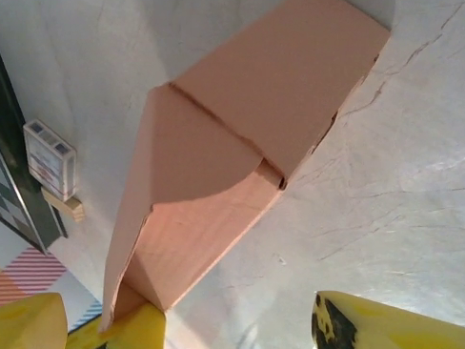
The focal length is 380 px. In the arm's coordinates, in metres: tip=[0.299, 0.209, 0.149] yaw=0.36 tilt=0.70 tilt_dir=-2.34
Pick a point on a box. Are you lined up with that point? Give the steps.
Box: pixel (227, 133)
Where the gripper would land if lowered straight down: (254, 225)
Offset right in the picture ~ -0.012 m
Offset up in the picture ~ 0.029 m
Picture right, in the arm's axes = (cos(yaw), sin(yaw)) = (cos(0.36), sin(0.36)) = (0.936, 0.352)
Picture up, in the arm's axes = (-sin(yaw), cos(yaw)) = (-0.352, 0.936)
Move = offset right * picture right + offset up * picture up = -0.012 * (0.936, 0.352) + 0.029 * (-0.352, 0.936) = (-0.021, 0.023) m
Goal = tip + move = (0.299, 0.209) + (-0.021, 0.023) = (0.278, 0.232) m
Length of the move = sqrt((-0.021)**2 + 0.023**2) = 0.031 m
Lined up (within 0.02 m)? 0.031 >= 0.02, so no
